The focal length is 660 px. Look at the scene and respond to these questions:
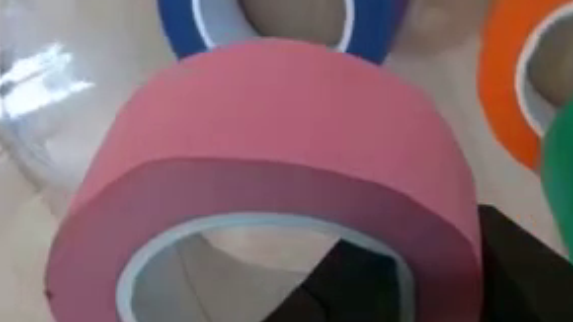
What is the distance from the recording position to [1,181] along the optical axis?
0.832 feet

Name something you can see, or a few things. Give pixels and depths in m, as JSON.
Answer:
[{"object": "pink tape roll", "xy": [266, 217], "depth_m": 0.082}]

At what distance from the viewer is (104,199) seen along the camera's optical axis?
0.273ft

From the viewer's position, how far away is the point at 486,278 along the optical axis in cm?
8.4

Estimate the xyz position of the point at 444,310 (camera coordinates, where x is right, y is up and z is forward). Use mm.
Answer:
(21, -20, 86)

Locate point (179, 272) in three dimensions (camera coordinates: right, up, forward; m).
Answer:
(-0.016, -0.017, 0.107)

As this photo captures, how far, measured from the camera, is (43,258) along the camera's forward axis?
26.5cm

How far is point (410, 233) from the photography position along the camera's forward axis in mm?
80

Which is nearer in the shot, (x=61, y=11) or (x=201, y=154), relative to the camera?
(x=201, y=154)

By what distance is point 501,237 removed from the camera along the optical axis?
8.7cm

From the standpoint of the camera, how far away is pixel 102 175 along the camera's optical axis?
8.5 cm

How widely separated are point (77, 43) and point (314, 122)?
0.15 metres

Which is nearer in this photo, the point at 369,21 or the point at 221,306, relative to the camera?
the point at 221,306

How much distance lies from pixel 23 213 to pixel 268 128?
20.2 centimetres

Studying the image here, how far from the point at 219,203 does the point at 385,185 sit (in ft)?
0.07

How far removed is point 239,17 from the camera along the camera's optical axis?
185 mm

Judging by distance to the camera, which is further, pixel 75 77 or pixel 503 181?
pixel 75 77

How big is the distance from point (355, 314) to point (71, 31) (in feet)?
0.57
